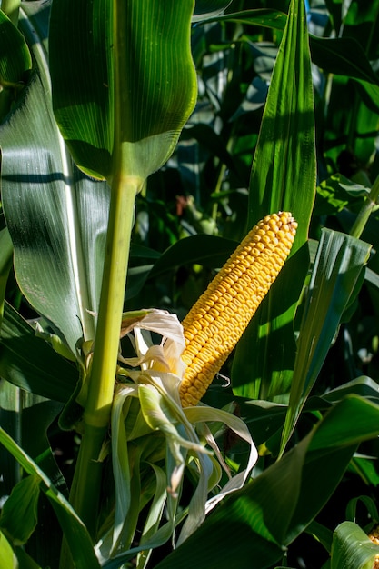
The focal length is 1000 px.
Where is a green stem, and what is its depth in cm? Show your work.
Position in the image: (105, 352)
Endpoints: (92, 534), (119, 169)
Apparent size = √((119 − 92)² + (534 − 169)²) = 366 px
True size ≈ 27.3 cm
Depth = focal length × true size / apparent size = 1000 × 27.3 / 366 = 74.6 cm
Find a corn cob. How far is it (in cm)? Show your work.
Position in the image: (233, 303)
Endpoints: (182, 403), (284, 212)
Apparent size = √((284 − 182)² + (403 − 212)²) = 217 px
True size ≈ 18.0 cm
Depth = focal length × true size / apparent size = 1000 × 18.0 / 217 = 82.9 cm
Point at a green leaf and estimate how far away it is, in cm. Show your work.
Position in the image: (324, 313)
Endpoints: (282, 449), (347, 236)
Apparent size = √((347 − 282)² + (449 − 236)²) = 223 px
True size ≈ 18.9 cm
Depth = focal length × true size / apparent size = 1000 × 18.9 / 223 = 84.8 cm
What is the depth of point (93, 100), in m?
0.74
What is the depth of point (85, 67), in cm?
73.7
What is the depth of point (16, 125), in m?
0.89
